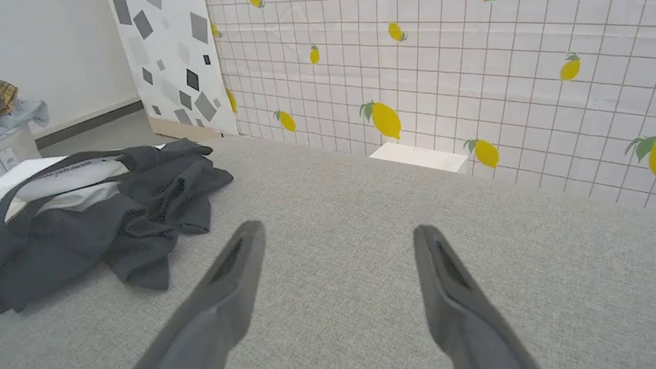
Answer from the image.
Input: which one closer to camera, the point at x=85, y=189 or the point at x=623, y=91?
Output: The point at x=85, y=189.
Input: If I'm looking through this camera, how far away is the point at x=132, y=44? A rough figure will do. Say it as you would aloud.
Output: One hundred forty-four centimetres.
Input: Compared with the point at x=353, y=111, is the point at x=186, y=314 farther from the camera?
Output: Nope.
